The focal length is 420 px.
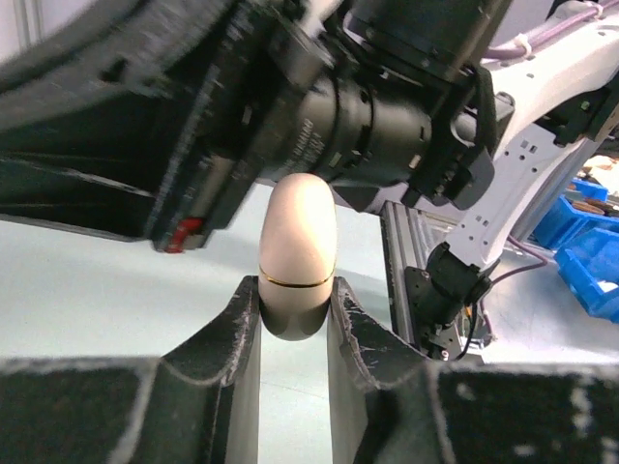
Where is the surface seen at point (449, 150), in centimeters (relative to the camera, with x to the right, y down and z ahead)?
(7.2, -4.2, 21.5)

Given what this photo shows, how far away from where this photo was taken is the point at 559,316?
2.486 ft

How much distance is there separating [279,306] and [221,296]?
0.481 meters

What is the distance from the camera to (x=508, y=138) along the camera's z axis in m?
0.276

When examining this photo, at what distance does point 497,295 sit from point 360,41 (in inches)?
27.06

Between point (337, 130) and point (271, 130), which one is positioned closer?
point (271, 130)

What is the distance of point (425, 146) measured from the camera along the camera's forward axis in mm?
211

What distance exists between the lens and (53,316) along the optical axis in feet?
1.584

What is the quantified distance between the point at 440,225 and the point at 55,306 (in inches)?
28.22

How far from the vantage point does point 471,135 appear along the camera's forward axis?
221 millimetres

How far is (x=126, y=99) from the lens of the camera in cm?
12.5

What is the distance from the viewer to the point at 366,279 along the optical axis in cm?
69.4

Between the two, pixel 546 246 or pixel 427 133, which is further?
pixel 546 246

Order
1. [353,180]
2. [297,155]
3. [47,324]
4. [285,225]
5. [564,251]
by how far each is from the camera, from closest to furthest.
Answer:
[285,225] < [297,155] < [353,180] < [47,324] < [564,251]

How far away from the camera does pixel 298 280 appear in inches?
4.51

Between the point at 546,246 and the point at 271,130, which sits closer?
the point at 271,130

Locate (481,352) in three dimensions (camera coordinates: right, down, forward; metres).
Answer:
(0.260, 0.183, 0.633)

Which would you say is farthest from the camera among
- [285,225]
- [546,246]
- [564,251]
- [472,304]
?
[546,246]

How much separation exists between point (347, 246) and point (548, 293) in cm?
41.1

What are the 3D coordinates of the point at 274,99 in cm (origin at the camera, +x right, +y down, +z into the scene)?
(-1.0, -3.9, 12.2)

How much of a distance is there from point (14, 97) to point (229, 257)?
53.3 centimetres

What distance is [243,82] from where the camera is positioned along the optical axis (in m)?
0.123

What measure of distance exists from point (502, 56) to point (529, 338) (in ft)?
1.805
